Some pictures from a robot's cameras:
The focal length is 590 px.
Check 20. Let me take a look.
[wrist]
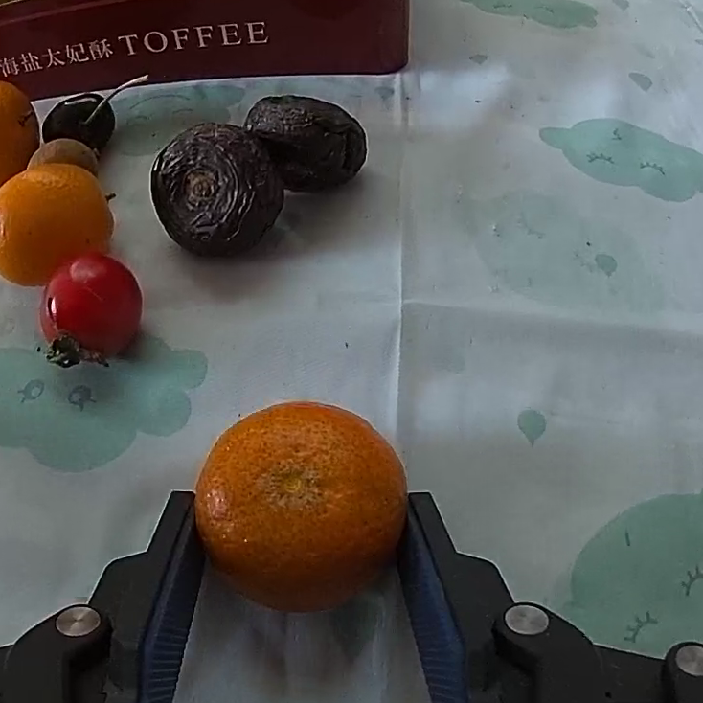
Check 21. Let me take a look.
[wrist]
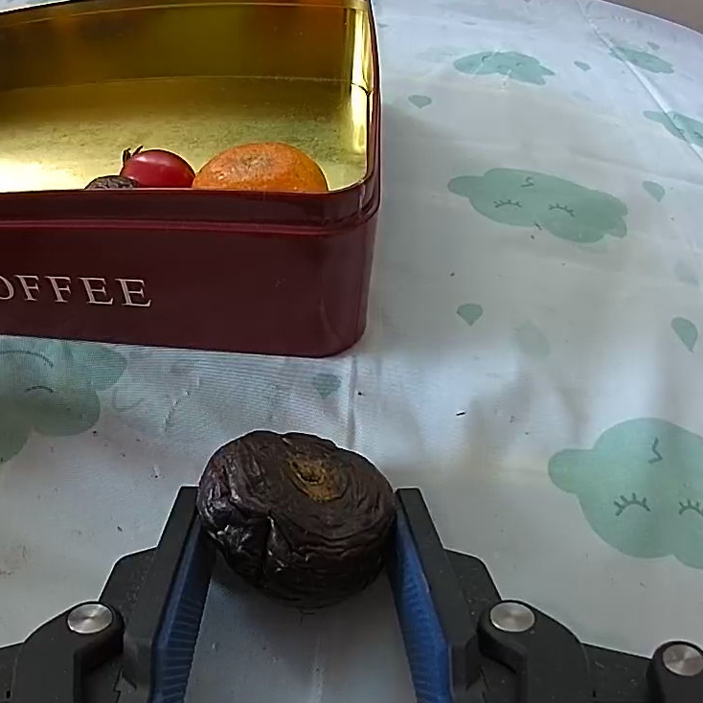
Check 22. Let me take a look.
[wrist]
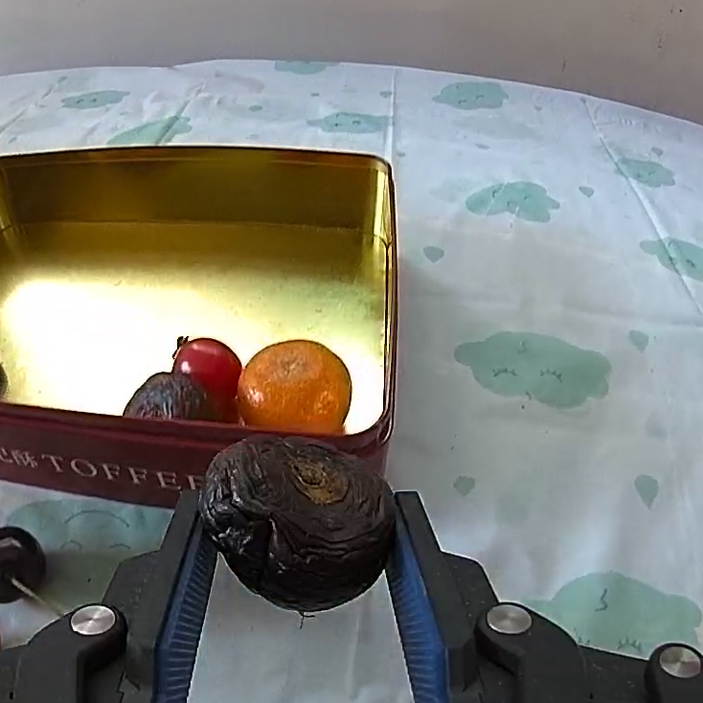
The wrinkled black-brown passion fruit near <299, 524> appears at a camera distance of 10.3cm.
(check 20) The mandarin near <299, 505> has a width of 3.9cm.
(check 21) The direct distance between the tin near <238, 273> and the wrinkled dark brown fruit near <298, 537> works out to 6.5cm.
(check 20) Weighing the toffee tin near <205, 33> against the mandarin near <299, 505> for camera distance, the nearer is the mandarin.
